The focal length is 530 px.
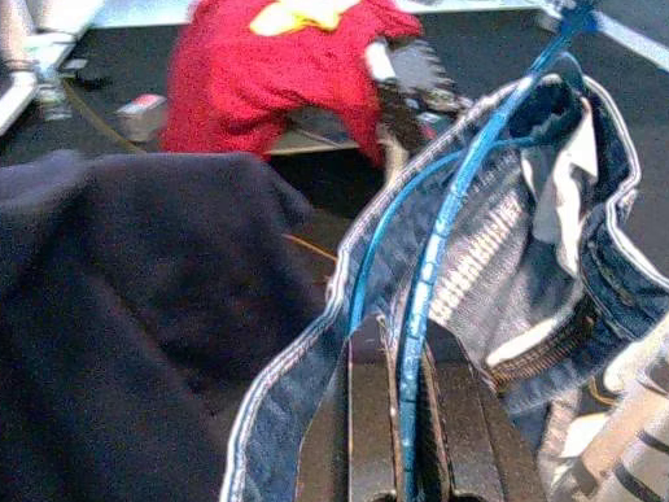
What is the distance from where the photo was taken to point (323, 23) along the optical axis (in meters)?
1.156

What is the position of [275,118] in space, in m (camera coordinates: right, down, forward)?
(-0.120, -0.271, 1.093)

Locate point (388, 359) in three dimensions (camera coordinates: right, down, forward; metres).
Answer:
(0.009, 0.017, 0.083)

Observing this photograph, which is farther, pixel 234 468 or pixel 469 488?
pixel 234 468

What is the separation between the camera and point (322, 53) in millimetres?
1115

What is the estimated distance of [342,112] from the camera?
3.561 ft

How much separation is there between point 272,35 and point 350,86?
0.223 meters

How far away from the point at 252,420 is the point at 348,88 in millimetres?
1047

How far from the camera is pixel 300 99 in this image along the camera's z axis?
1076 mm

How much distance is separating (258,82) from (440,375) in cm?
108.1

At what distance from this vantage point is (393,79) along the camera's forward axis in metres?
1.027

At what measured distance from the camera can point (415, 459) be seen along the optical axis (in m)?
0.074

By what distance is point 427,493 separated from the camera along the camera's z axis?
0.069 meters

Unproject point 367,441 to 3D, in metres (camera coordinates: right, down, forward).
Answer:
(0.004, 0.025, 0.069)

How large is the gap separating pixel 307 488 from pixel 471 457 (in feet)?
0.070

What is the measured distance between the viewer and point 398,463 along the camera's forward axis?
0.067 metres

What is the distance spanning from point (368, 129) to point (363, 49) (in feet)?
0.529

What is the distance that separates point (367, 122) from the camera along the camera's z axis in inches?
42.79
